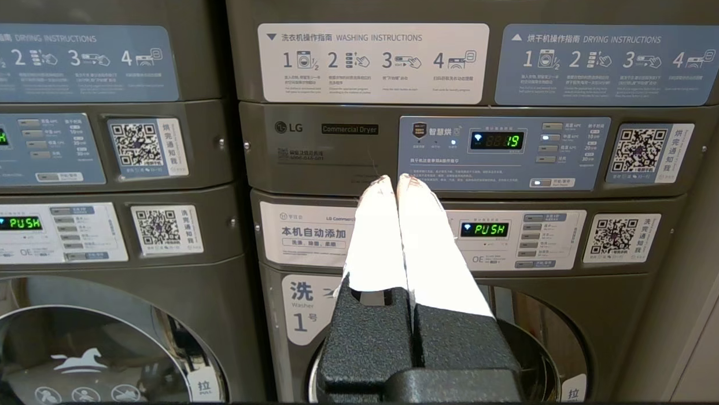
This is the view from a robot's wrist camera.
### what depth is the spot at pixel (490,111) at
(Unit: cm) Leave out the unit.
48.7

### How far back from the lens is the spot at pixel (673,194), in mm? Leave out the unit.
559

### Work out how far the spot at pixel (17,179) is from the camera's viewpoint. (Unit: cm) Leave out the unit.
54.8

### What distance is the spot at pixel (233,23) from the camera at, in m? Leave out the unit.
0.483

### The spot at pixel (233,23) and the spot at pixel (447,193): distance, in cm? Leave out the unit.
36.1

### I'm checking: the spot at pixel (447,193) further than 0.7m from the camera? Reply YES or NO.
NO

